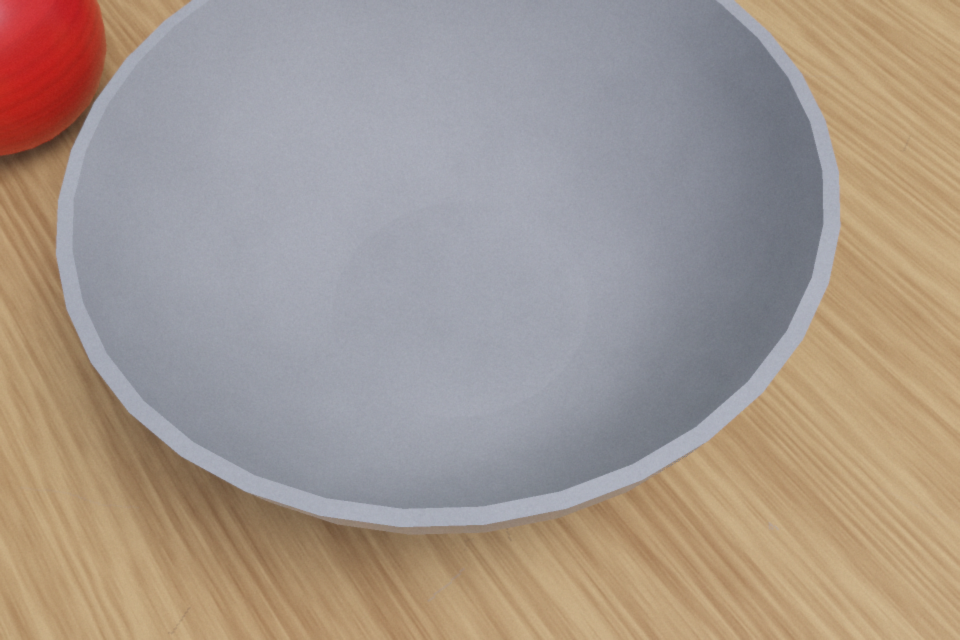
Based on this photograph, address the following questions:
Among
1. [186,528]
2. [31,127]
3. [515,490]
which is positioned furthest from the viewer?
[31,127]

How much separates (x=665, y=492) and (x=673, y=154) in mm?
78

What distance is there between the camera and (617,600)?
208 mm

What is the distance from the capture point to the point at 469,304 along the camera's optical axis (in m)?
0.243

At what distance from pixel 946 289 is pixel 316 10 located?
16.2cm

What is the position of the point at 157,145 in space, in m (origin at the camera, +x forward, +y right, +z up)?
(0.226, -0.070, 0.038)

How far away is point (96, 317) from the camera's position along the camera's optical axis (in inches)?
7.40

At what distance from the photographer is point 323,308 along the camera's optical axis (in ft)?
0.798

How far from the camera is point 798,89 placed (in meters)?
0.207

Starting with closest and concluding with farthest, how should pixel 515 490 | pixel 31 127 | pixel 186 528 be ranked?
1. pixel 515 490
2. pixel 186 528
3. pixel 31 127

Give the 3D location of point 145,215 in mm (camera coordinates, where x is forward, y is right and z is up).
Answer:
(221, -71, 22)

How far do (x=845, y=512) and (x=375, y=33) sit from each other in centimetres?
15.4

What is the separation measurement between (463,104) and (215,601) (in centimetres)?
13.1

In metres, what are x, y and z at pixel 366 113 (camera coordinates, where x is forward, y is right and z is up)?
(0.258, -0.028, 0.051)

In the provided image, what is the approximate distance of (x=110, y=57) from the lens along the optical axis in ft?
0.977

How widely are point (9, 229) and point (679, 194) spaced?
0.552ft

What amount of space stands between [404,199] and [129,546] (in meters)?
0.104

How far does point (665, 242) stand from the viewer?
23.9cm

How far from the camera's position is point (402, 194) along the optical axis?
0.852ft

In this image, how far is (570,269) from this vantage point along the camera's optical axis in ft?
0.809

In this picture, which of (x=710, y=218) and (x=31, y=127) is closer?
(x=710, y=218)

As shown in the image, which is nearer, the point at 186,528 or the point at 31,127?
the point at 186,528

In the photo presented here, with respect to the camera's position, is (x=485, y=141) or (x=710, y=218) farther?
(x=485, y=141)
